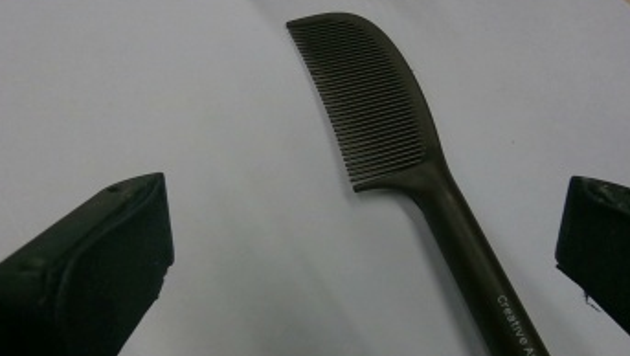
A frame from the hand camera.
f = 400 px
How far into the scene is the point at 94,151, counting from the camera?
Approx. 16.8 cm

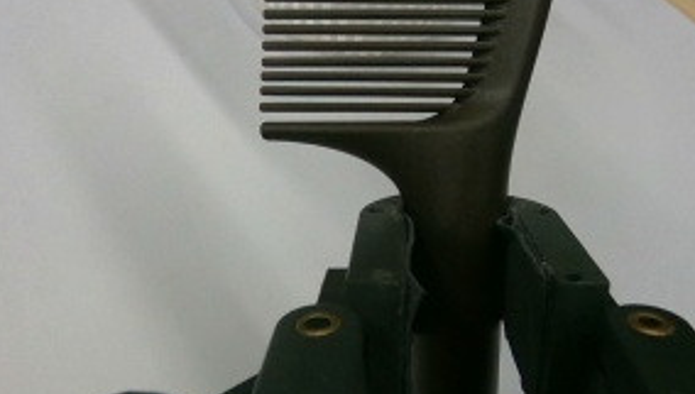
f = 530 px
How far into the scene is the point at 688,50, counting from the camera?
Approx. 26.4 cm

